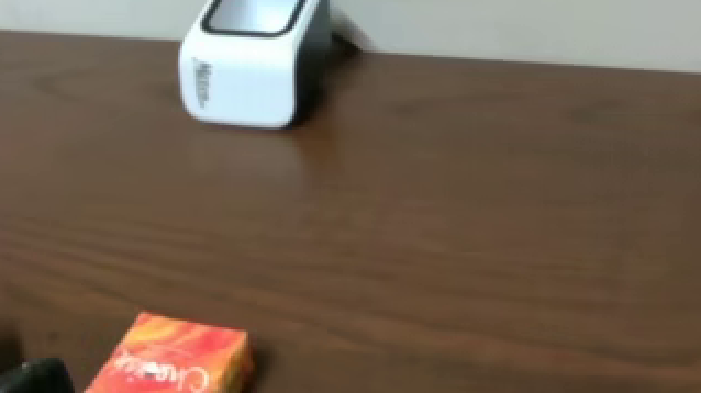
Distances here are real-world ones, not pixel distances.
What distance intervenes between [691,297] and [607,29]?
0.288 metres

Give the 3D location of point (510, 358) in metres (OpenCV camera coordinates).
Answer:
(0.074, 0.074, 0.324)

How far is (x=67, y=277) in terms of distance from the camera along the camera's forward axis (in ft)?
1.311

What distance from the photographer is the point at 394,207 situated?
0.430 metres

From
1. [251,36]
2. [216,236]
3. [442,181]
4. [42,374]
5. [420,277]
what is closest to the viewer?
[42,374]

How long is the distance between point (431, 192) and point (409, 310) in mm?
106

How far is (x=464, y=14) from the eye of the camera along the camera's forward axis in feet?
1.933

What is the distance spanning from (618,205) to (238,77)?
26.9 cm

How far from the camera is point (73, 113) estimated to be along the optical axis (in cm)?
56.8

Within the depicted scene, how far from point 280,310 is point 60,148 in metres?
0.247

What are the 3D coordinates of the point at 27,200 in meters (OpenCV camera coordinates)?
(-0.200, 0.002, 0.469)

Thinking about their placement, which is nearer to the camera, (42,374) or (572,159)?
(42,374)

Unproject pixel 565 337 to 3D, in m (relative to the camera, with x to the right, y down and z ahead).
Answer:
(0.102, 0.066, 0.331)

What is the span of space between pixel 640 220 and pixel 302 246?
0.195 metres

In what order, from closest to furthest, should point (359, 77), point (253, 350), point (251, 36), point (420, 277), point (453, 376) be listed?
1. point (453, 376)
2. point (253, 350)
3. point (420, 277)
4. point (251, 36)
5. point (359, 77)

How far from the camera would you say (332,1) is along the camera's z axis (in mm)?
620

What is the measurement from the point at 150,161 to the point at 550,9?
1.088 ft

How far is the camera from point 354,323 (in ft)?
1.155

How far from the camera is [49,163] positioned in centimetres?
50.5

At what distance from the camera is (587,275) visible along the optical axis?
364 millimetres

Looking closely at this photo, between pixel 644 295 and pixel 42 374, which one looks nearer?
pixel 42 374

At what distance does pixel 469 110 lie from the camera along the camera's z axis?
0.528 meters

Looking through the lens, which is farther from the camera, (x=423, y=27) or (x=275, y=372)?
(x=423, y=27)
